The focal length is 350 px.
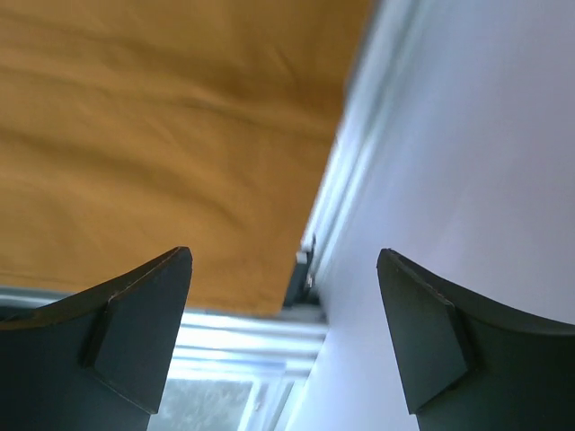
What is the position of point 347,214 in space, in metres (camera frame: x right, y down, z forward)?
(0.054, -0.001, 0.329)

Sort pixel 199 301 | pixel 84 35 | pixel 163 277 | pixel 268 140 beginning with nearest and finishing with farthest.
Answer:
pixel 163 277, pixel 84 35, pixel 268 140, pixel 199 301

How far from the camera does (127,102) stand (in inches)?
9.00

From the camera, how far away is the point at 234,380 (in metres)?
0.382

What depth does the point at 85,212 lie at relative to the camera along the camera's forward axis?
262 millimetres

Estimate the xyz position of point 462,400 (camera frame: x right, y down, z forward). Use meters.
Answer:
(0.039, 0.042, 0.078)

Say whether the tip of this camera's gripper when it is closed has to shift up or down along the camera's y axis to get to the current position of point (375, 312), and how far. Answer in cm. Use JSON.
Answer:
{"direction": "down", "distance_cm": 6.5}

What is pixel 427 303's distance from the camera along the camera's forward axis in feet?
0.319

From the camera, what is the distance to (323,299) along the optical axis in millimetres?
376

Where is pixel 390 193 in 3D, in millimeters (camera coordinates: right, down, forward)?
(82, -17, 283)

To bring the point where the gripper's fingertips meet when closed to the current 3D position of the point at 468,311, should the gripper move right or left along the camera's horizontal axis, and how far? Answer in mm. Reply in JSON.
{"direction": "right", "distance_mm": 44}

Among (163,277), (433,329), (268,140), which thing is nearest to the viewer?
(433,329)

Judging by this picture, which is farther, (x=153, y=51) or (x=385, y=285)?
(x=153, y=51)

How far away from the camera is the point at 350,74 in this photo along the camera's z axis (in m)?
0.241

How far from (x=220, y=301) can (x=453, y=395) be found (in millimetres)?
266

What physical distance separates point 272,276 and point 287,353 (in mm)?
107

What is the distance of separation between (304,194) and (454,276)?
123 mm

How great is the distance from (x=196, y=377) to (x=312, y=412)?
0.429 ft

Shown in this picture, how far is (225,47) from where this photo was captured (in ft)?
0.717

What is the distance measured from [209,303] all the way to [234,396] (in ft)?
0.475

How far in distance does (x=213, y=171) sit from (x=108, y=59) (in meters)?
0.096

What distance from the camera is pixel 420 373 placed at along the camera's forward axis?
0.337 ft

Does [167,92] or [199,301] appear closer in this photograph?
[167,92]

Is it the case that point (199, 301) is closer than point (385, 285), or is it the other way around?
point (385, 285)

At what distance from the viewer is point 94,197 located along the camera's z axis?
0.258 meters

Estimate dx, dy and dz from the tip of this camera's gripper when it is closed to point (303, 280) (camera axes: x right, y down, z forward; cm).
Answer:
(1.7, 4.9, 20.8)

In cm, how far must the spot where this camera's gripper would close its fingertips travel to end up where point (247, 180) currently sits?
13.0
